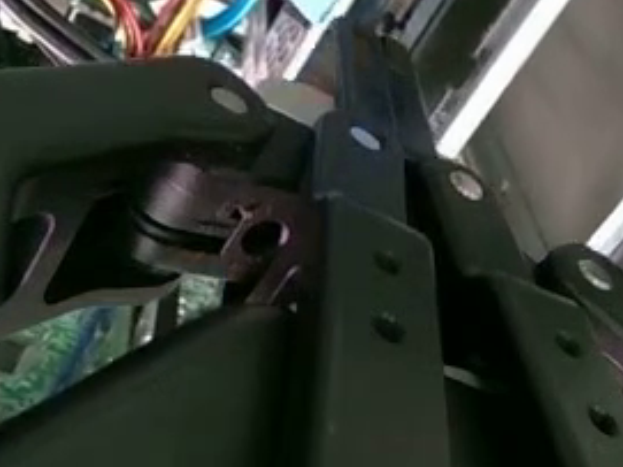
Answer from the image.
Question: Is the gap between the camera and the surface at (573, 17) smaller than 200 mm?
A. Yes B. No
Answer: B.

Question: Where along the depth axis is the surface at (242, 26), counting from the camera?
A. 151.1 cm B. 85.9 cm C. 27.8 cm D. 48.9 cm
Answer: C.

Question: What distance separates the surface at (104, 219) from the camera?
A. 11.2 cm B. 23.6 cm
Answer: A.

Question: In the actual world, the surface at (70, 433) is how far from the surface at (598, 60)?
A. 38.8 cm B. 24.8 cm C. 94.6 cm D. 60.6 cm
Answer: B.

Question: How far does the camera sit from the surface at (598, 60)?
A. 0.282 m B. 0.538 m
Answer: A.

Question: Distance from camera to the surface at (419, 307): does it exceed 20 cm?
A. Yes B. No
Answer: B.

